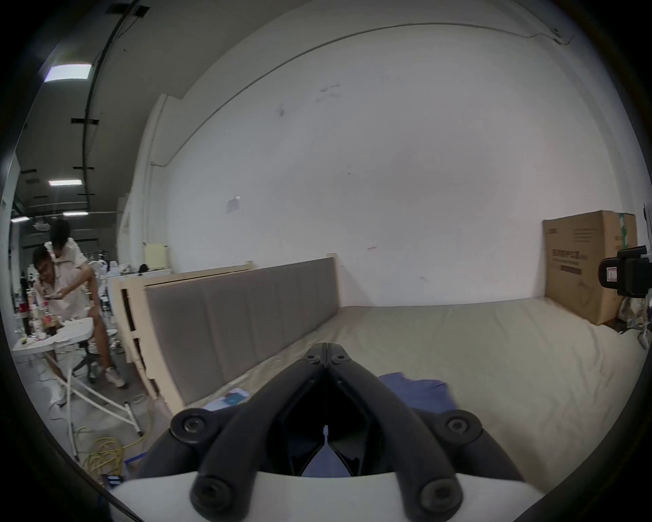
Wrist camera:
Input: Is the surface at (182, 131) further away from the camera than the surface at (249, 356)?
Output: yep
Input: Is the surface at (314, 111) further away from the camera than the surface at (380, 139)?
Output: yep
Input: Is the surface at (482, 225) further away from the camera than the surface at (320, 190)?
Output: nope
Input: For this image, determine the depth of the surface at (311, 344).
Output: Close to 782 mm.
Input: how far is the surface at (314, 111) from the surface at (482, 225) in real life
Output: They're about 1576 mm apart.
